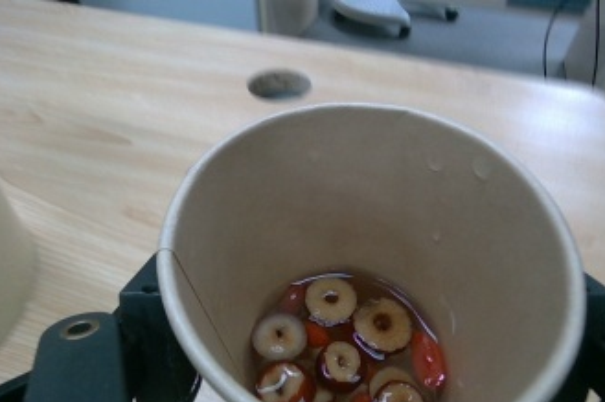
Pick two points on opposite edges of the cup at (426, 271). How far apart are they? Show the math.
True span ≈ 7.2 cm
Endpoints: (159, 271), (582, 271)
Apparent span = 582 − 159 = 423 px
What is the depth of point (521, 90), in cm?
31.6
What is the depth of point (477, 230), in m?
0.094
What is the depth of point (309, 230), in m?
0.128
